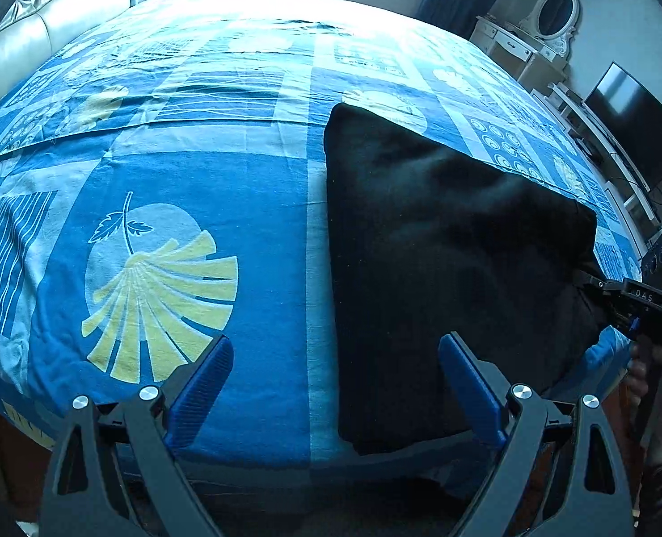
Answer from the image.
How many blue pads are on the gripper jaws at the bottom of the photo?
Two.
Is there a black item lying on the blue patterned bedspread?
Yes, there is.
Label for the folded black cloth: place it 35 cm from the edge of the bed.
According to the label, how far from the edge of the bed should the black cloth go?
35 cm.
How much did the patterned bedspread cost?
Can't tell from the photo.
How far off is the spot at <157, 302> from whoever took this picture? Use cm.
15.3 centimetres
